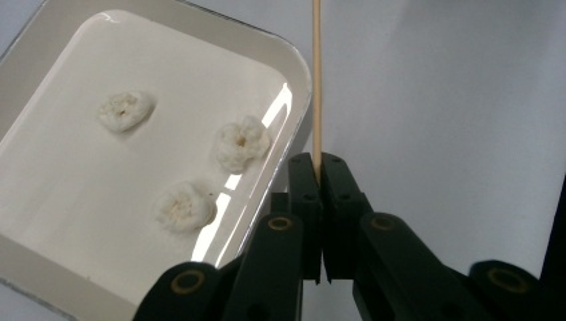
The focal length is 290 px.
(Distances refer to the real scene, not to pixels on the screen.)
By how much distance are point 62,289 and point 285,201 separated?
11.6 centimetres

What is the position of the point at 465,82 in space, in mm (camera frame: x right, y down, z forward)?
(97, -42, 153)

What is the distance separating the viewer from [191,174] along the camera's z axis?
14.5 cm

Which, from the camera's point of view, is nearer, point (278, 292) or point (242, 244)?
point (278, 292)

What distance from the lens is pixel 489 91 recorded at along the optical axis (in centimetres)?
15.1

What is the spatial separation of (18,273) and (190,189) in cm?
8.2

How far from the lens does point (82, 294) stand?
0.419 ft

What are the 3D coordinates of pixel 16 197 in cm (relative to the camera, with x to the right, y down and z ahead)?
(-13.6, 1.9, 14.7)

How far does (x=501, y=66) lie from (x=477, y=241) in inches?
3.70

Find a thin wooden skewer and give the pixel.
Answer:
(317, 80)

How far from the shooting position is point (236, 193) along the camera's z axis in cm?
14.3

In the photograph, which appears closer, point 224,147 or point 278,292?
point 278,292

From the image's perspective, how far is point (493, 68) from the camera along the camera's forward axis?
0.505ft

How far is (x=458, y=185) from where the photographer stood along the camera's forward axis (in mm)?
142

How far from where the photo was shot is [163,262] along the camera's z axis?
137 mm

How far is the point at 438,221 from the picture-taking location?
0.139m

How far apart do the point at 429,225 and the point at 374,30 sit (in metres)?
0.109

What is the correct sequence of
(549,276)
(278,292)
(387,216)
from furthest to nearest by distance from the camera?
(549,276) → (387,216) → (278,292)
